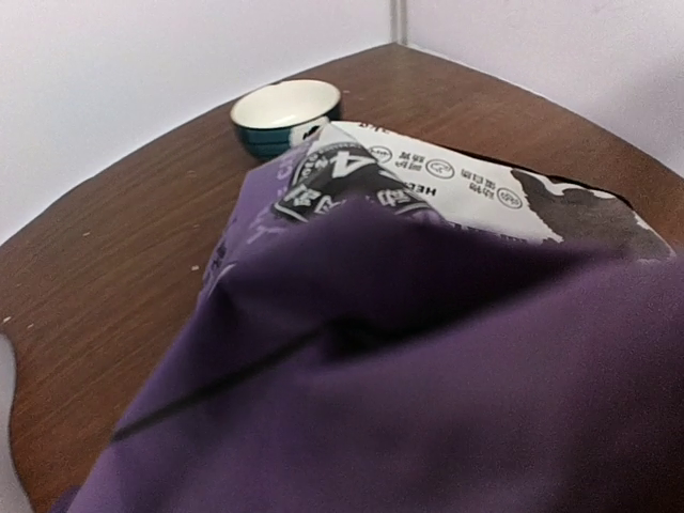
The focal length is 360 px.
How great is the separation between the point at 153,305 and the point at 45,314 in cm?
13.4

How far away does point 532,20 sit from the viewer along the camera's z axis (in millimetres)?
426

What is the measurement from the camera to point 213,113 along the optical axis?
45.2cm

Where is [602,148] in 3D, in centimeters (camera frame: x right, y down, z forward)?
(32.0, -15.2, 36.7)

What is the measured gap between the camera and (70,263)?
29.5 centimetres

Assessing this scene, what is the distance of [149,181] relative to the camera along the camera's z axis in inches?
14.36

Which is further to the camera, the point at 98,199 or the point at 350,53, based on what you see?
the point at 350,53

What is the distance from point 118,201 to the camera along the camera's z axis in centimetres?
34.7

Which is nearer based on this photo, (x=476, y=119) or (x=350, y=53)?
(x=476, y=119)

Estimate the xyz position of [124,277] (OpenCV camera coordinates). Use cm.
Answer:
(-20.3, 0.9, 27.8)

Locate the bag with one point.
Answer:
(363,310)

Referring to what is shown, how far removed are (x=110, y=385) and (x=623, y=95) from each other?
2.268ft

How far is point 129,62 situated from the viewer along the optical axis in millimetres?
381

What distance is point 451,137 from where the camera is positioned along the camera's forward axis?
377mm

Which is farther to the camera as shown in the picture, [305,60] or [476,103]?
[305,60]

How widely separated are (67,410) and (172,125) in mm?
436

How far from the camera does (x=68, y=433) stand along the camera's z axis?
19.1 centimetres

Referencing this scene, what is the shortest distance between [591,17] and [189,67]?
0.597 metres
